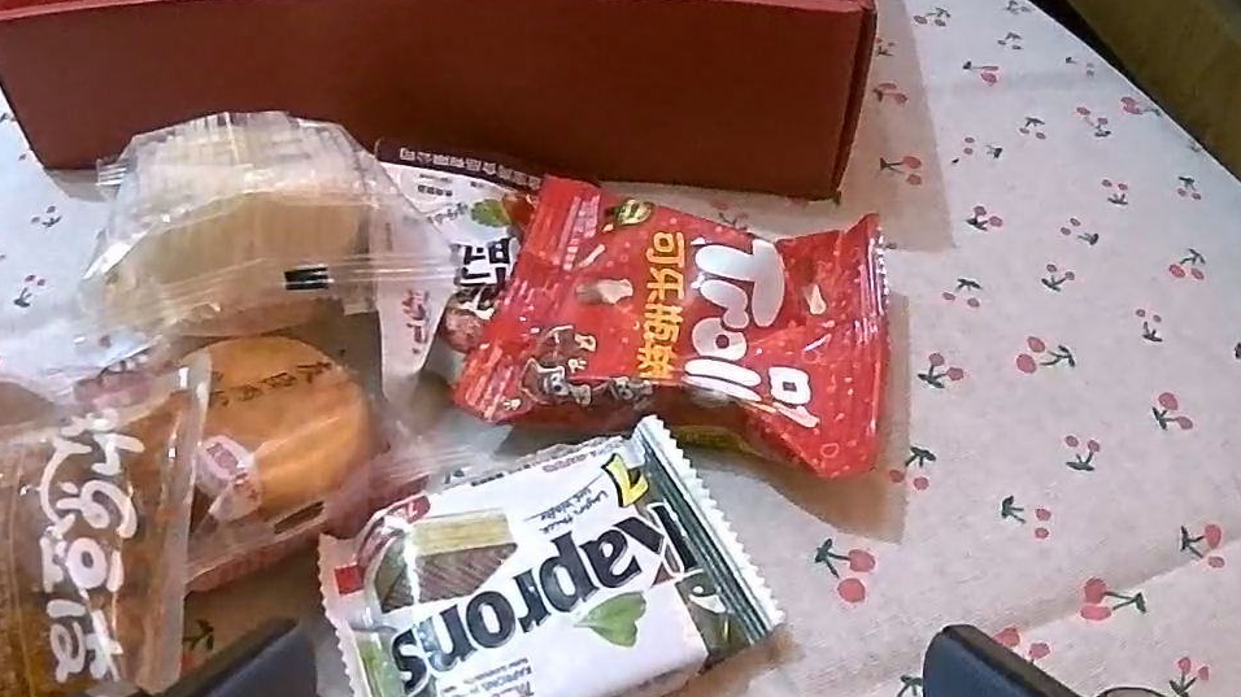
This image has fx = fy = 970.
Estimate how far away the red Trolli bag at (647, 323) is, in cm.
23.7
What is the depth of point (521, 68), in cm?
25.7
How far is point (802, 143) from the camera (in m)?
0.27
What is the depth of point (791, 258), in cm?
24.2
